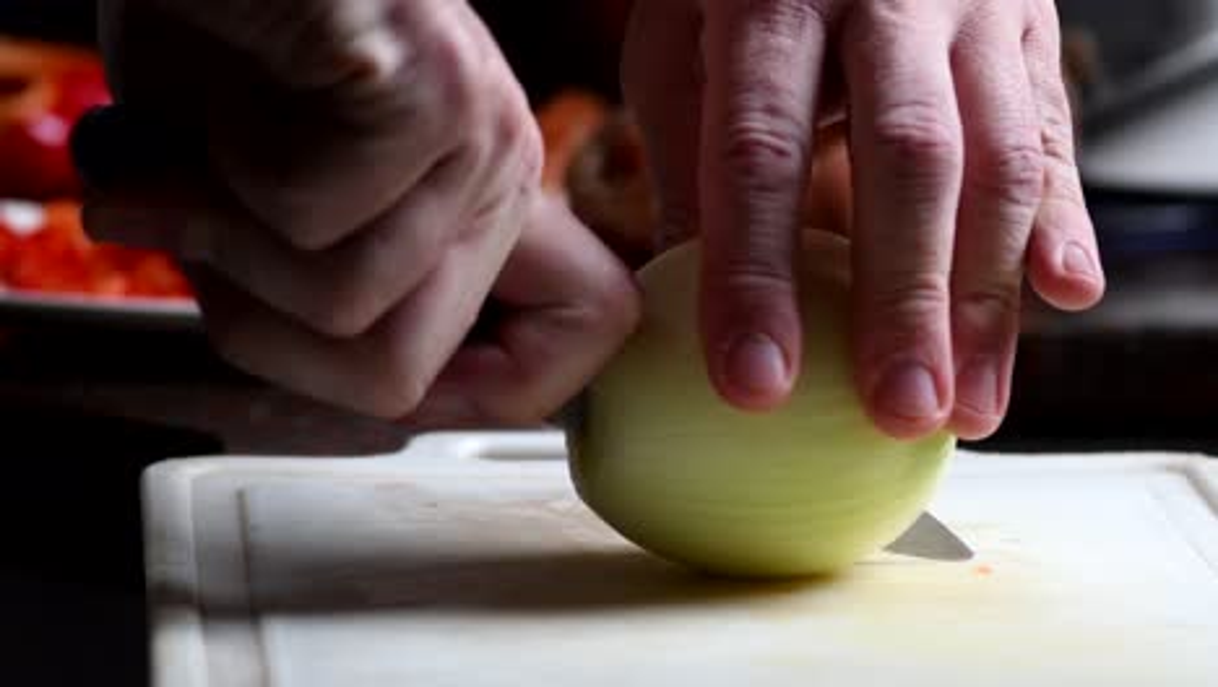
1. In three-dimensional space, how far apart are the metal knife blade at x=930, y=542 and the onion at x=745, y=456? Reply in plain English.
Close to 7.2 centimeters.
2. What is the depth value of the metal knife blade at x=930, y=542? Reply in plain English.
It's roughly 78.2 centimeters from the lens.
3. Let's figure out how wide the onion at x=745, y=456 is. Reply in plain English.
7.3 centimeters, roughly.
